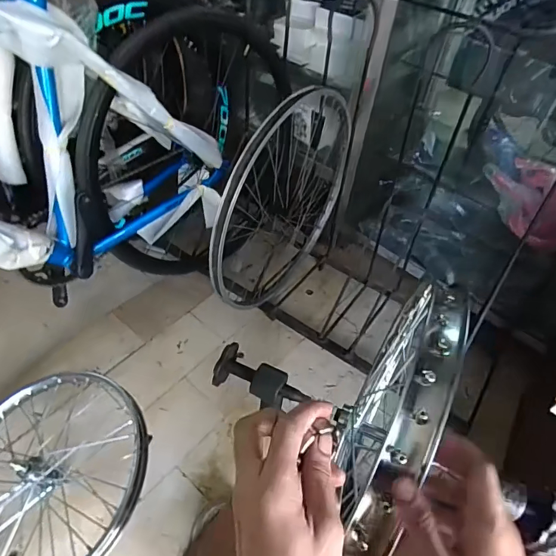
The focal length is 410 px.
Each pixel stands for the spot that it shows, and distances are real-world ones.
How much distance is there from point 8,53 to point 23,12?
22.2 cm

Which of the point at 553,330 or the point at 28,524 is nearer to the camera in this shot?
the point at 28,524

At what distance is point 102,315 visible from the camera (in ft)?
3.638

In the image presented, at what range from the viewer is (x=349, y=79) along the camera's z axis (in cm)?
110.9

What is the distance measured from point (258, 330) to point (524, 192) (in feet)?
2.558

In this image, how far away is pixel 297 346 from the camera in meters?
1.129

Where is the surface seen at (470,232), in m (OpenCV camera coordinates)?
(0.578, -0.137, 1.239)

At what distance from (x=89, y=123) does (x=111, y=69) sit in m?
0.117

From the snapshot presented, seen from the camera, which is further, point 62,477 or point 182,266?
point 182,266

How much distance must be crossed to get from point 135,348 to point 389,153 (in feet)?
3.007

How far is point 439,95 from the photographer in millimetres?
1337

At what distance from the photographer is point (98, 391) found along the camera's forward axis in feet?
3.025

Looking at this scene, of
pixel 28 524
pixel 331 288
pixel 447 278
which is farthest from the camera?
pixel 331 288

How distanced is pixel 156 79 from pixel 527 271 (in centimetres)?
106.4

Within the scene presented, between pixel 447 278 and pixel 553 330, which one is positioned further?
pixel 447 278

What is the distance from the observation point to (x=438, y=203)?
4.180 ft

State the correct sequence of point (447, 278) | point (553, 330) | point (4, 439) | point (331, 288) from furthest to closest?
point (331, 288) > point (447, 278) > point (553, 330) > point (4, 439)

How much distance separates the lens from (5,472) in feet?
2.952

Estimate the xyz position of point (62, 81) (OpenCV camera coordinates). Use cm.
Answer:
(-38.6, -35.2, 73.9)

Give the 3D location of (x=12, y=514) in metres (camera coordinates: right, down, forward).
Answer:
(-0.488, 0.435, 0.759)

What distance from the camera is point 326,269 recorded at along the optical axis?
130.7 cm

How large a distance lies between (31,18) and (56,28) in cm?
3.5

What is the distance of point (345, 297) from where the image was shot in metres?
1.239
